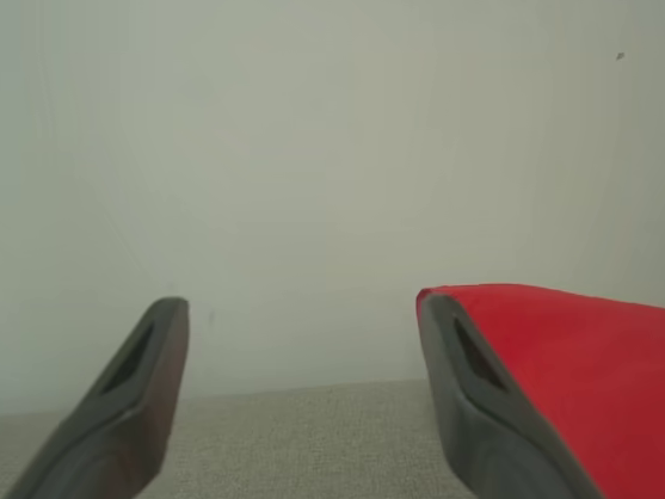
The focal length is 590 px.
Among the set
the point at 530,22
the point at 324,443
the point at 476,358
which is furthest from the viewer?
the point at 530,22

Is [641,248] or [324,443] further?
[641,248]

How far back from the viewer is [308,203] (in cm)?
50.5

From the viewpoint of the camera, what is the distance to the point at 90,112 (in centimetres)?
48.3

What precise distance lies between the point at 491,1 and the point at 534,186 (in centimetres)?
15.2

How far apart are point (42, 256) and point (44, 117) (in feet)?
0.411

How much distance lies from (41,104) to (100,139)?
5.5 centimetres

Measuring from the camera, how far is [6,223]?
1.692 ft

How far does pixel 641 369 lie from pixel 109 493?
0.279 meters

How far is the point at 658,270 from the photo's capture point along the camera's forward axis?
1.693 ft

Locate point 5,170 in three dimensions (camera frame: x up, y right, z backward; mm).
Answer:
(68, -282, -500)

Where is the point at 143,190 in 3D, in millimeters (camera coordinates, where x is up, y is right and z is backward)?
(51, -162, -504)

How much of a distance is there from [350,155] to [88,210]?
23.3 cm

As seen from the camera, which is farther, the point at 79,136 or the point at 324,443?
the point at 79,136

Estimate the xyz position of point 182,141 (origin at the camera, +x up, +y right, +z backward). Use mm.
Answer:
(90, -126, -489)

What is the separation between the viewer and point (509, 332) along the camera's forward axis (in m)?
0.303

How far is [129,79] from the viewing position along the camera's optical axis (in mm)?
473

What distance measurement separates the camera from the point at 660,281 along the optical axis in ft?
1.705

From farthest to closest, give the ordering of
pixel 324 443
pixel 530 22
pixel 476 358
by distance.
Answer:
pixel 530 22 > pixel 324 443 > pixel 476 358

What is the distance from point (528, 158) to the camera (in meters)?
0.487

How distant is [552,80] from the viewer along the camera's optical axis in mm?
466

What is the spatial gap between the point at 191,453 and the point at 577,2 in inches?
16.65

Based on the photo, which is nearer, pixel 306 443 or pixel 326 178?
pixel 306 443
